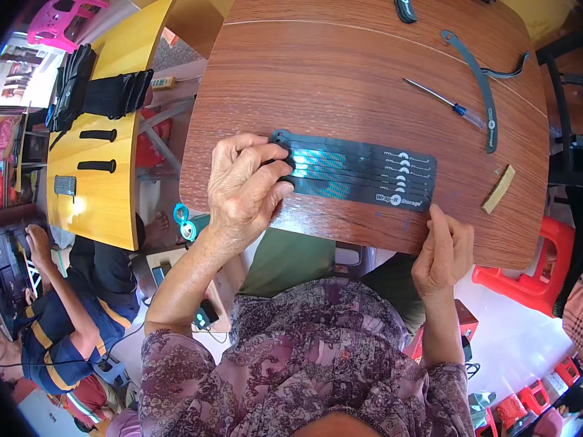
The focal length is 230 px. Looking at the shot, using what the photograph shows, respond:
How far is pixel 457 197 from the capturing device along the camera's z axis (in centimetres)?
22.8

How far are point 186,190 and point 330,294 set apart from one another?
0.862 feet

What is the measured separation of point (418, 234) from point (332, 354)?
0.177m

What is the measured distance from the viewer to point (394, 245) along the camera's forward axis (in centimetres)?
25.2

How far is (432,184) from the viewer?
0.741 ft

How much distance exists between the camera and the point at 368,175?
0.239 meters

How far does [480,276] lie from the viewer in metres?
0.674

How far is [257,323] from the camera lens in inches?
13.20

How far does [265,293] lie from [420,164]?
0.311m

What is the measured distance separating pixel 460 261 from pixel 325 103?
239mm

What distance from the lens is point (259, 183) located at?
0.200 m

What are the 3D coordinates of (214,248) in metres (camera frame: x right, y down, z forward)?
(-0.083, 0.033, 0.231)

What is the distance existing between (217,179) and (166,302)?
0.628ft

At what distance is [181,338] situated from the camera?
23.8 centimetres

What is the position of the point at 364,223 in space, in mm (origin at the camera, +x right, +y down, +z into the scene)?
(86, 7, 255)

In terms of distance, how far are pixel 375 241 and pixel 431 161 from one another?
12.1 cm

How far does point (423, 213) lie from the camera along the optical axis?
0.236 metres

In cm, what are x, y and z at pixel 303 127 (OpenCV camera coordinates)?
(1.3, -10.7, 25.0)
